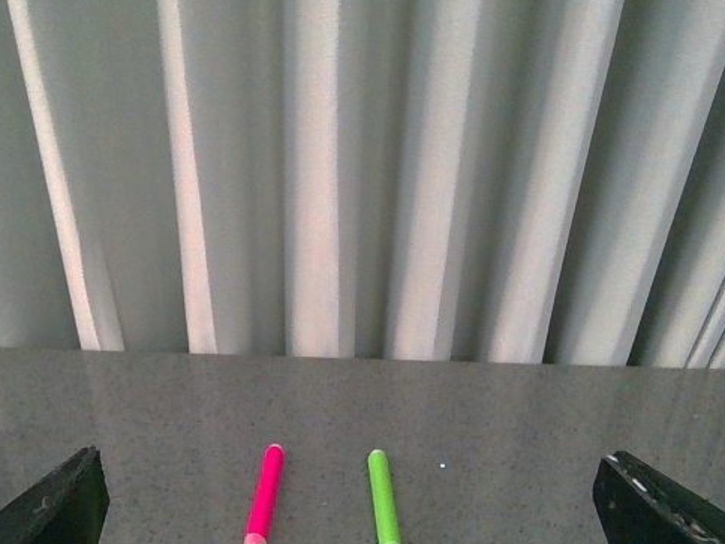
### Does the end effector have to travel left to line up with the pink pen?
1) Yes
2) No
1) Yes

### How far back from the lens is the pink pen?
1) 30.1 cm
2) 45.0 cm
2) 45.0 cm

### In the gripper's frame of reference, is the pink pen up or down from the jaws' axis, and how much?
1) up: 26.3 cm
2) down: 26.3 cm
2) down: 26.3 cm

